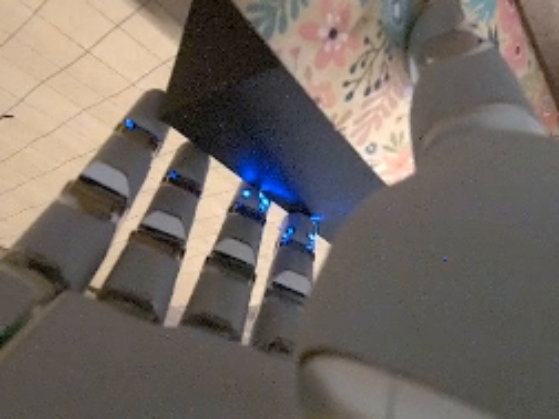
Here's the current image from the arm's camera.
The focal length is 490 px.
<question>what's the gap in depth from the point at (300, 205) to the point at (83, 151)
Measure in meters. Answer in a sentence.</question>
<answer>Seen from the camera, the point at (83, 151) lies further off than the point at (300, 205) by about 0.143 metres.</answer>
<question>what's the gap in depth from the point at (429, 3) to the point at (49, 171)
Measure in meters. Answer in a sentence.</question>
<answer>Seen from the camera, the point at (49, 171) lies further off than the point at (429, 3) by about 0.221 metres.</answer>
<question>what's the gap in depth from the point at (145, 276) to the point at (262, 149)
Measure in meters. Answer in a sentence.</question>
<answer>Seen from the camera, the point at (262, 149) lies further off than the point at (145, 276) by about 0.025 metres.</answer>
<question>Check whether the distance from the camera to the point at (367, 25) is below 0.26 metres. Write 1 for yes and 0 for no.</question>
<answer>1</answer>
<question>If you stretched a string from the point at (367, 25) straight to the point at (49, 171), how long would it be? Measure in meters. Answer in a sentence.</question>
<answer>The real-world distance between the point at (367, 25) and the point at (49, 171) is approximately 0.294 metres.</answer>
